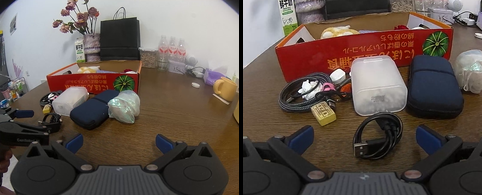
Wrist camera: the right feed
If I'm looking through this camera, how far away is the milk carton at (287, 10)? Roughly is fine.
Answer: 0.61 metres
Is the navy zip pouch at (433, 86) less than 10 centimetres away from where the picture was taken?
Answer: No
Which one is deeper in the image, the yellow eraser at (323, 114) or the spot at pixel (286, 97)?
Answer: The spot at pixel (286, 97)
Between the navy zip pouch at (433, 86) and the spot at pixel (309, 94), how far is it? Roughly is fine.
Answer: 0.17 metres
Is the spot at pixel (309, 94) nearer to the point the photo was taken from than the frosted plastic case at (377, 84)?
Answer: No
